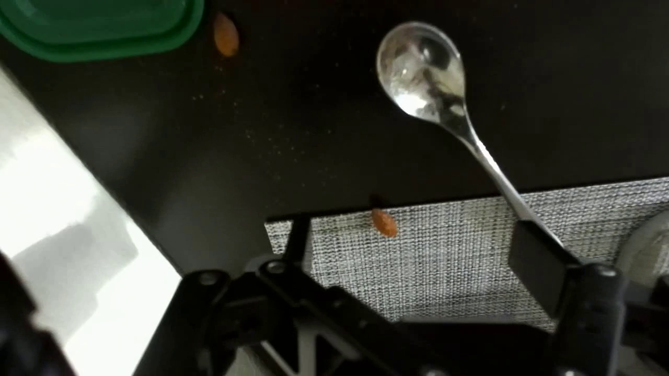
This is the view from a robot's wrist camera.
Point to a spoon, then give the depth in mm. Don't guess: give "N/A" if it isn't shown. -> <420, 72>, 161 millimetres
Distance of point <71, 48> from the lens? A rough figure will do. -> Around 170 millimetres
